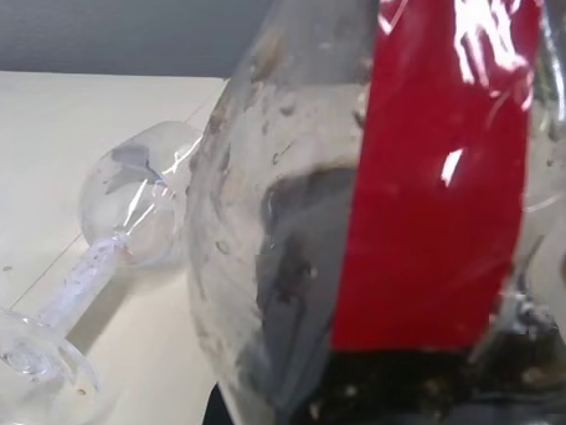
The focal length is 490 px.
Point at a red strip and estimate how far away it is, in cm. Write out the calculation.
Pixel: (442, 172)
Endpoints: (365, 131), (525, 155)
Size in the image = √((525 − 365)² + (155 − 131)²) = 162 px
Real size ≈ 2.0 cm
Depth = focal length × real size ÷ size in the image = 490 × 2.0 ÷ 162 = 6.0 cm
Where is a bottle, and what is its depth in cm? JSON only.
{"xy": [427, 343], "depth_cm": 6.4}
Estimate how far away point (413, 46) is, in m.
0.061
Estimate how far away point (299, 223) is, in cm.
7.6
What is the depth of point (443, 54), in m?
0.061
